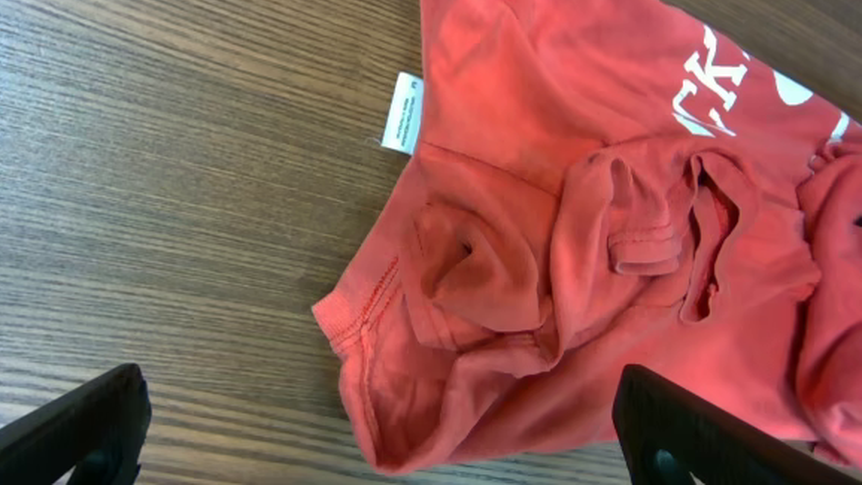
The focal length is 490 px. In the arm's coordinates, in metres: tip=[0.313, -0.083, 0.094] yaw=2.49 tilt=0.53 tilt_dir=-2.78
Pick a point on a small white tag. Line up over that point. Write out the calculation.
Small white tag: at (403, 126)
Going straight down, the gripper lands at: (304, 295)
Gap right in the image ≈ 0.042 m
Gap up in the image ≈ 0.071 m
Image right, in the arm's axes = (cos(yaw), sin(yaw)) = (cos(2.49), sin(2.49)) = (-0.795, 0.606)
Image up, in the arm's axes = (-sin(yaw), cos(yaw)) = (-0.606, -0.795)
Move = gap right × image right + gap up × image up = 0.042 × (-0.795, 0.606) + 0.071 × (-0.606, -0.795) = (-0.076, -0.031) m
Target = tip + move = (0.313, -0.083) + (-0.076, -0.031) = (0.237, -0.114) m
Length of the move = √((-0.076)² + (-0.031)²) = 0.082 m
Already lined up (within 0.02 m)? 0.082 ≥ 0.02, so no
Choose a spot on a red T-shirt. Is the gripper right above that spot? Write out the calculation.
Red T-shirt: at (588, 246)
Going straight down, the gripper lands at: (304, 295)
Gap right in the image ≈ 0.115 m
Gap up in the image ≈ 0.020 m
Image right, in the arm's axes = (cos(yaw), sin(yaw)) = (cos(2.49), sin(2.49)) = (-0.795, 0.606)
Image up, in the arm's axes = (-sin(yaw), cos(yaw)) = (-0.606, -0.795)
Move = gap right × image right + gap up × image up = 0.115 × (-0.795, 0.606) + 0.020 × (-0.606, -0.795) = (-0.104, 0.054) m
Target = tip + move = (0.313, -0.083) + (-0.104, 0.054) = (0.209, -0.029) m
Length of the move = √((-0.104)² + 0.054²) = 0.117 m
Lined up (within 0.02 m)? 0.117 ≥ 0.02, so no
